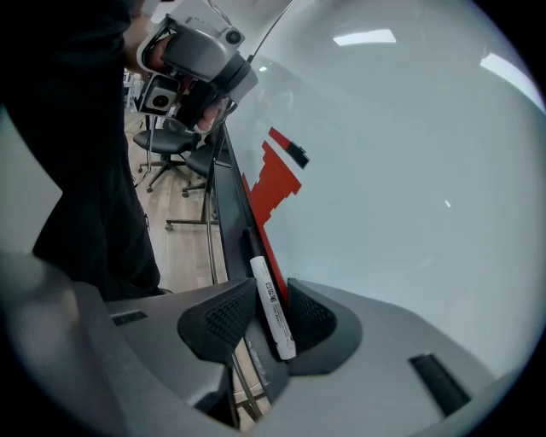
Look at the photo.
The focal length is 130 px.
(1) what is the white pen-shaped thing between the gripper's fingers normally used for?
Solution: writing on a whiteboard
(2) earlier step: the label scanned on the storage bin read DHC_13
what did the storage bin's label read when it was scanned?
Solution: DHC_13
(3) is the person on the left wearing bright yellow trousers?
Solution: no, they're dark
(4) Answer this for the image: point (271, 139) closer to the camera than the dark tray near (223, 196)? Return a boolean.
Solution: True
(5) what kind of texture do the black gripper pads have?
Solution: a grid of small bumps
